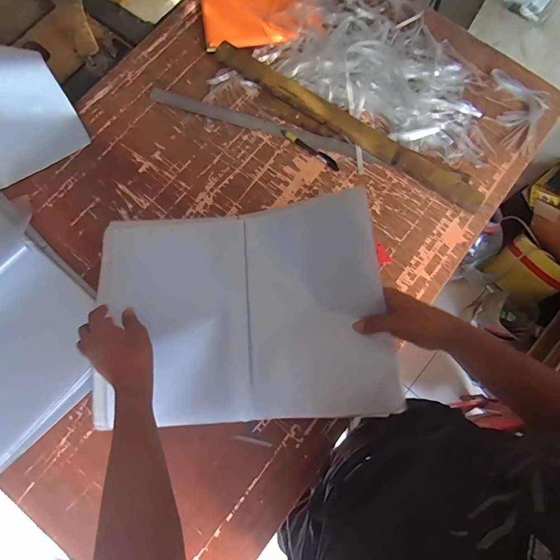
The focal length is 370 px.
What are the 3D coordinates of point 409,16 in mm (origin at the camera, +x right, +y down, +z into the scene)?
(279, -566, 793)

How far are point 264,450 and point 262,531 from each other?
0.379 feet

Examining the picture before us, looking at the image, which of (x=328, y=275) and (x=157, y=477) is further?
(x=328, y=275)

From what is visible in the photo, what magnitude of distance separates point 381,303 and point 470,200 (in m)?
0.323

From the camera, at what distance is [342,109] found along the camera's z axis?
735 millimetres

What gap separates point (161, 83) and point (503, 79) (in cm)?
70.6

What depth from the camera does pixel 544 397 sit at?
16.64 inches

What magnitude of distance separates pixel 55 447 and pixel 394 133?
817 mm

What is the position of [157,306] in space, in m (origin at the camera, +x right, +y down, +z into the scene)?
(-0.204, 0.044, 0.614)

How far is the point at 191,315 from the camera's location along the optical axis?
625mm

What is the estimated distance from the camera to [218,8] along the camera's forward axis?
77.7 cm

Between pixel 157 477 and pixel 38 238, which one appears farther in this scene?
pixel 38 238

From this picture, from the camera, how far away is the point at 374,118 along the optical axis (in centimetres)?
73.1

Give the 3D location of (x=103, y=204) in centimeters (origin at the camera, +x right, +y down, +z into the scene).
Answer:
(-33.1, -14.1, 69.3)

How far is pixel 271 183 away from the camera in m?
0.704

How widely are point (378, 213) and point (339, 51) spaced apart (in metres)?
0.349

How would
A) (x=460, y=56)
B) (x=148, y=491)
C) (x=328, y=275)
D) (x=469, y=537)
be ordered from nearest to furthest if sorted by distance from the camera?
(x=469, y=537) < (x=148, y=491) < (x=328, y=275) < (x=460, y=56)

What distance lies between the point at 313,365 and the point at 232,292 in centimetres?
18.2

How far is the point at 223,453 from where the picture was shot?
1.925 ft

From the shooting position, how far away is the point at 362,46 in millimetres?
734

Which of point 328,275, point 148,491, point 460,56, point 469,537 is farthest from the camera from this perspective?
point 460,56

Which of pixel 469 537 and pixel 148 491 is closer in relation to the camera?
pixel 469 537

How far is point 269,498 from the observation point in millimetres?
581
